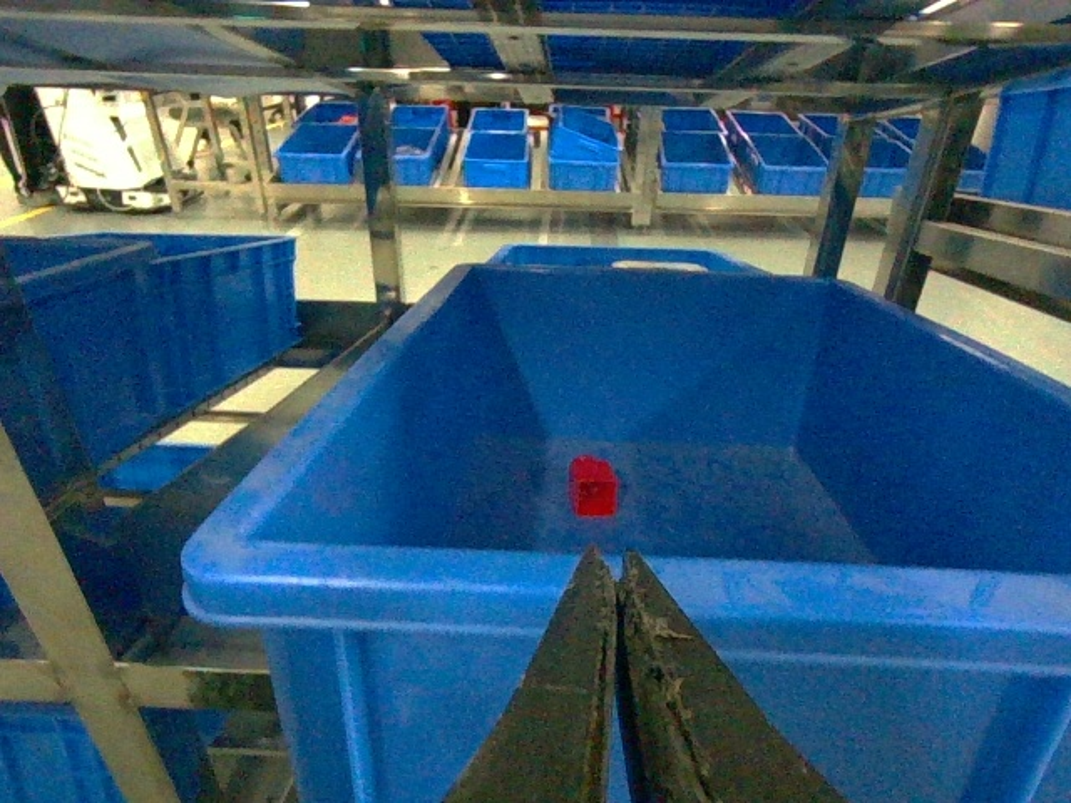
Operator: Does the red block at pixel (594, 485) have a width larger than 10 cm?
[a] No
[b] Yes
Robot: [a] No
